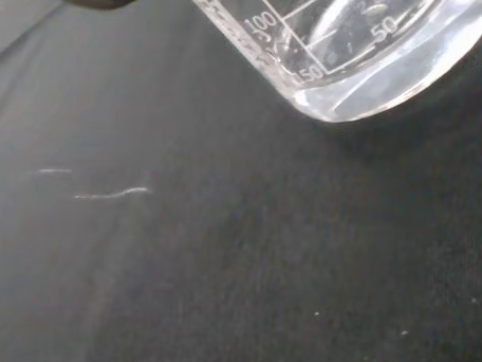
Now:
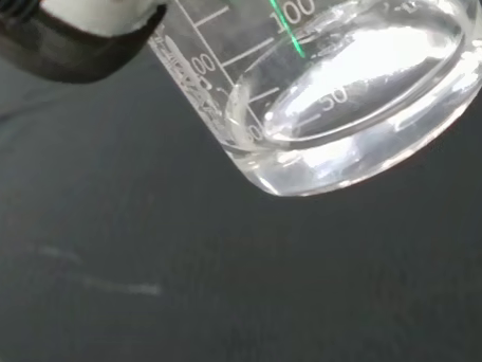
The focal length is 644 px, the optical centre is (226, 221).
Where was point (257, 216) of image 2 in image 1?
hidden
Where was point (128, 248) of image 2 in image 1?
[122, 140]
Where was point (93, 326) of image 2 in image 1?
[81, 247]
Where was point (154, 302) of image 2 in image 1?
[145, 200]
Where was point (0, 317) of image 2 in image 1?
out of view
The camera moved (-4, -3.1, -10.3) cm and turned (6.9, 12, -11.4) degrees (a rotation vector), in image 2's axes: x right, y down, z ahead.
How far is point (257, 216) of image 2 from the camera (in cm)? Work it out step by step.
Match in image 1: hidden, so can't triangulate
Depth by eye: about 33.3 cm
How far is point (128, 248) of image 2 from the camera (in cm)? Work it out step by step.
Match in image 1: (122, 140)
Lens distortion: small
Corrected for the turn = (122, 140) rotated by (-6.9, -12, 11.4) degrees = (-9, 182)
Shift in x = -9 - 128 = -137 px
Pixels from centre = -9 - 226 = -235 px
Depth = (focal length * move right - pixels from centre * move ahead) / shift = (644 * (-4) - (-235) * (-10.3)) / (-137) = (-2576 - 2420.5) / (-137) = -4996.5 / (-137) = 36.5 cm
